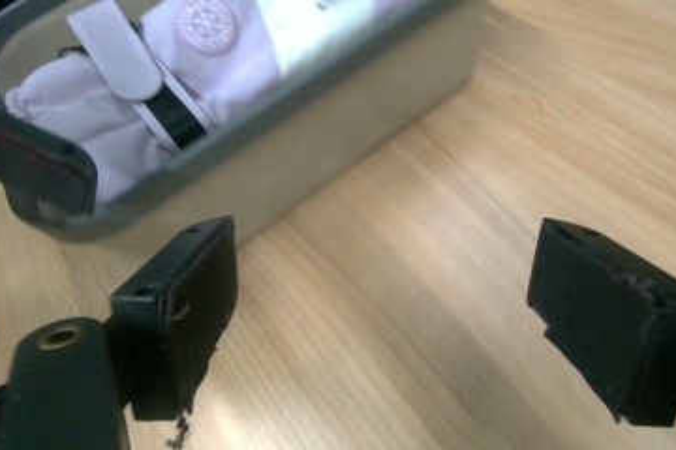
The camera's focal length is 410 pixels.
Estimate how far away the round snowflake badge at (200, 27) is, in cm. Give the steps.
Real span ≈ 3.0 cm
Opposite edges: (179, 27), (235, 27)
Apparent span = 235 − 179 = 56 px
Distance = focal length × real span / apparent span = 410 × 3.0 / 56 = 22.0 cm
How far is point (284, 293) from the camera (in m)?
0.225
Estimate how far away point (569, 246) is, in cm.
8.2
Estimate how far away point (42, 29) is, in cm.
25.9
